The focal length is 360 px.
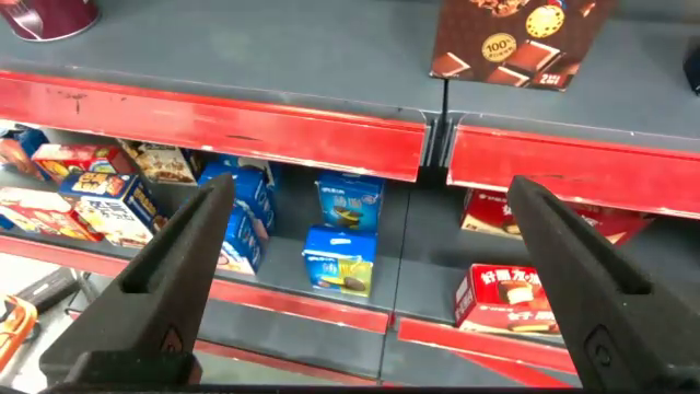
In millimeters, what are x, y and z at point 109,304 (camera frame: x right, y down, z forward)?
(-49, 22, 73)

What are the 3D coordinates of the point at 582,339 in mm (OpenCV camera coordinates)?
(55, 34, 85)

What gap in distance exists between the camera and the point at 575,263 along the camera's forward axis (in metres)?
0.09

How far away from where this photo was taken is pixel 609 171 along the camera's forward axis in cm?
21.0

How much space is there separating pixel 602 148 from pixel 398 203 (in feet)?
1.52

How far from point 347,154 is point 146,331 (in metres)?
0.18

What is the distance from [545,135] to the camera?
8.31 inches

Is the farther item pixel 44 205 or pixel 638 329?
pixel 44 205

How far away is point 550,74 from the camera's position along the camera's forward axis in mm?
217

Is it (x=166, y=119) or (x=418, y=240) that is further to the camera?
(x=418, y=240)

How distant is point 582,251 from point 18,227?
85.6cm

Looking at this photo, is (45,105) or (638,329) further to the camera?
(45,105)

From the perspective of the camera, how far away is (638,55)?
243 millimetres

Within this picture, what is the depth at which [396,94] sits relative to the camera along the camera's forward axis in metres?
0.23

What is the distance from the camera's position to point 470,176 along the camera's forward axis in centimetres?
22.7

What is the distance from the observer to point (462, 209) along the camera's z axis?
646 millimetres

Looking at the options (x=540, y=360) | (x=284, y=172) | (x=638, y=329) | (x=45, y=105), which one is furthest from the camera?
(x=284, y=172)

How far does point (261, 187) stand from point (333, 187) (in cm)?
11.4

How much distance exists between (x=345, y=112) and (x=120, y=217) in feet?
1.48

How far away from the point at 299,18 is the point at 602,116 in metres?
0.22

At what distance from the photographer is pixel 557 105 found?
21.6 centimetres

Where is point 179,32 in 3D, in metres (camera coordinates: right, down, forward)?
(-0.128, -0.126, 0.272)

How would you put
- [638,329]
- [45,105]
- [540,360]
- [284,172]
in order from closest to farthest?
1. [638,329]
2. [45,105]
3. [540,360]
4. [284,172]
